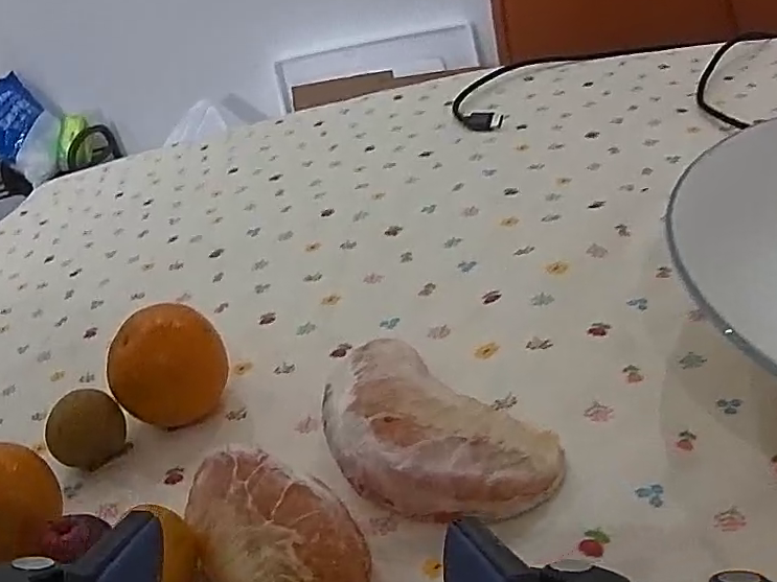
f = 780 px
(1) Would moving the peeled pomelo segment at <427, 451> rightward in the camera view bring it horizontally closer to the small orange fruit at <165, 366>?
Solution: no
(2) Which direction, right or left as seen by the camera, moves the peeled pomelo segment horizontally farther from the small orange fruit at <165, 366>?
Solution: right
